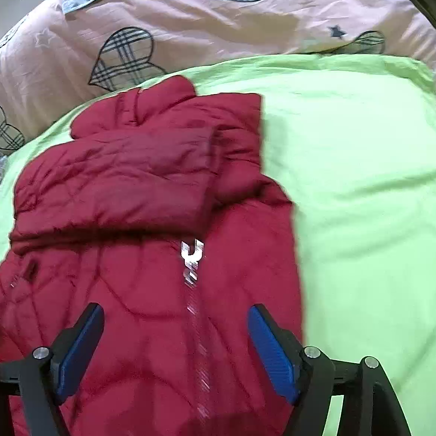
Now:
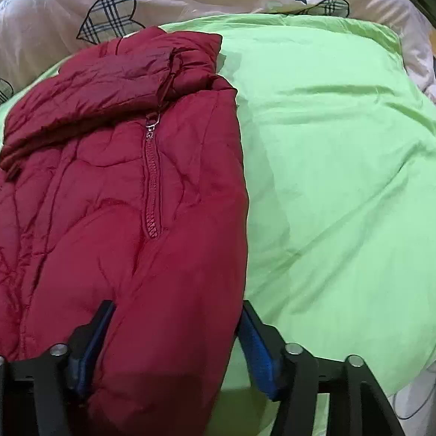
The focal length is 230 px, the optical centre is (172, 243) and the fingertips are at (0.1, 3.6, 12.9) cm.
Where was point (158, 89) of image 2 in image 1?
[199, 208]
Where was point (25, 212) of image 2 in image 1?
[49, 327]
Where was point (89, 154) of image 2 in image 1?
[115, 282]
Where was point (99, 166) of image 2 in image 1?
[131, 312]
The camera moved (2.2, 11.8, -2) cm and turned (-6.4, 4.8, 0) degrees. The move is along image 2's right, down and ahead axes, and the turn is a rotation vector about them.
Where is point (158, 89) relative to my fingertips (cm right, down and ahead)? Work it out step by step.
Match in image 1: (199, 208)
Lens distortion: too large to triangulate
Estimated depth ~ 22.1 cm
Right of the camera ~ -1.7 cm
Down from the camera ~ -17.8 cm
From the fingertips = (right, down, depth) - fingertips = (-1.7, -17.8, 22.1) - (0.1, 3.6, 12.9) = (-1.8, -21.4, 9.2) cm
Is that point where the fingertips would close? no
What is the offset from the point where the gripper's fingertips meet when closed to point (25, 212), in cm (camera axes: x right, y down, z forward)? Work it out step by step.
Match in image 1: (49, 327)
Lens distortion: too large to triangulate
Estimated depth ~ 25.1 cm
Right of the camera ~ -18.9 cm
Down from the camera ~ -4.1 cm
From the fingertips = (right, down, depth) - fingertips = (-18.9, -4.1, 25.1) - (0.1, 3.6, 12.9) = (-19.0, -7.7, 12.2) cm
Is that point where the fingertips would close? no
